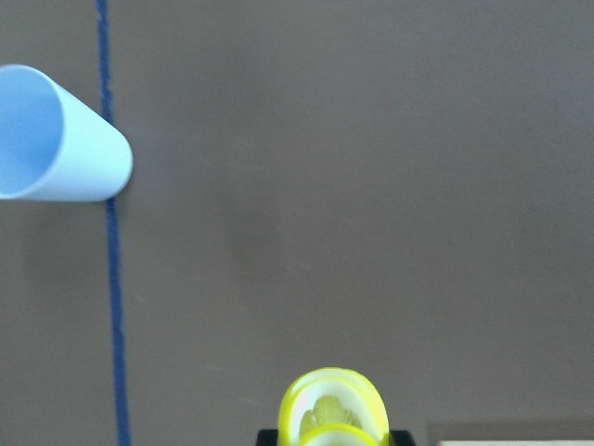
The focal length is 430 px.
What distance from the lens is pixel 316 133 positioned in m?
0.299

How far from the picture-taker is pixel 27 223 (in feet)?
1.082

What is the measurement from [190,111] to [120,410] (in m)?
0.220

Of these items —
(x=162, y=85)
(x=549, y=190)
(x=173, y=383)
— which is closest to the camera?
(x=549, y=190)

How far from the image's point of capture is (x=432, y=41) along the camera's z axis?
0.291 metres

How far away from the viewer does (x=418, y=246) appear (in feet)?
0.923

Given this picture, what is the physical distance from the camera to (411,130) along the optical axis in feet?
0.946

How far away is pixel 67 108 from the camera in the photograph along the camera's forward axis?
25.2cm

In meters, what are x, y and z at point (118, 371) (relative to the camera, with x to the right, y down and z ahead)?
(-0.128, 0.107, 0.306)

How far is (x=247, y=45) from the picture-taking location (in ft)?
1.029

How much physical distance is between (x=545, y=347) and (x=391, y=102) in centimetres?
18.3

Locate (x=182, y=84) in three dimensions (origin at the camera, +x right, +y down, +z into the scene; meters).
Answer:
(-0.086, -0.102, 0.320)

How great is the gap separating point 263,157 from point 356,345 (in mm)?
143

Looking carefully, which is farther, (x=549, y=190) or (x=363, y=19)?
(x=363, y=19)

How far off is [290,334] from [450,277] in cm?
11.2

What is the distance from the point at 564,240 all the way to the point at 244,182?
211 millimetres

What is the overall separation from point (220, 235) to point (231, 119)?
0.084 meters

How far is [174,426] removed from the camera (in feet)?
0.972

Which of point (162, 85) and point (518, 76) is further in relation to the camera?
point (162, 85)

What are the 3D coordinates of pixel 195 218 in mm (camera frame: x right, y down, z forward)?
(-74, -2, 308)

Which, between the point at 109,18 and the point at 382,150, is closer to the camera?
the point at 382,150

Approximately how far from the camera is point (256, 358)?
0.958 feet

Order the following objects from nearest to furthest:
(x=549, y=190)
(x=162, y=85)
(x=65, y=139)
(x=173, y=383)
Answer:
(x=65, y=139) < (x=549, y=190) < (x=173, y=383) < (x=162, y=85)
